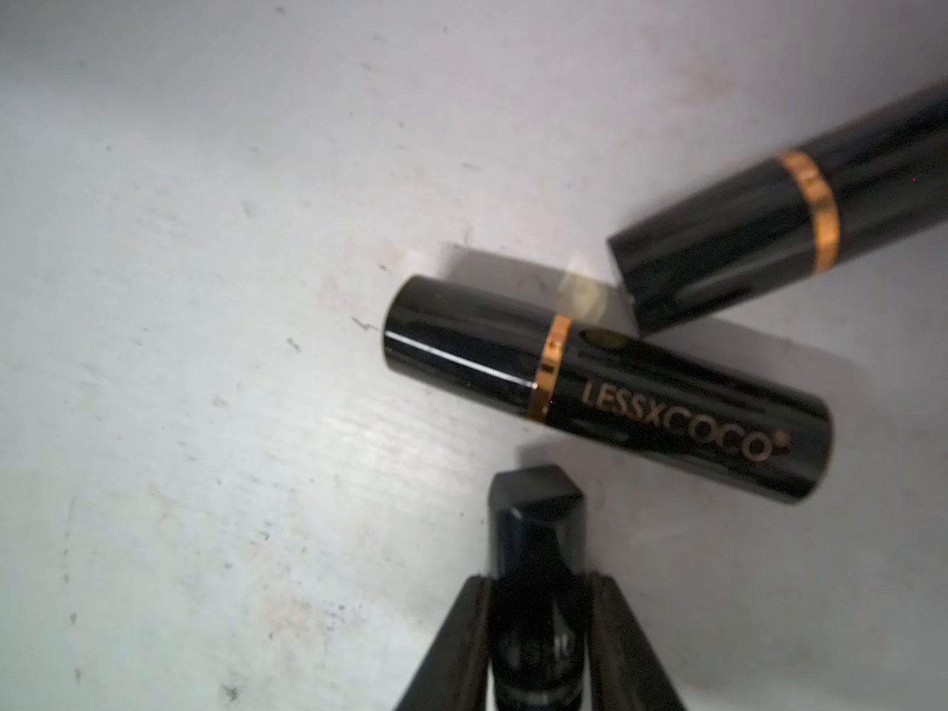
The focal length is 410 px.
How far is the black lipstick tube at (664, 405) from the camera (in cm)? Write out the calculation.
Physical size ≈ 7.7 cm
Endpoints: (387, 316), (828, 458)
Apparent size = √((828 - 387)² + (458 - 316)²) = 463 px
Depth = focal length · physical size / apparent size = 410 · 7.7 / 463 = 6.8 cm
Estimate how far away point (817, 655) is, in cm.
9.0
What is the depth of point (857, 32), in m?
0.072
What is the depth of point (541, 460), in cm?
9.3
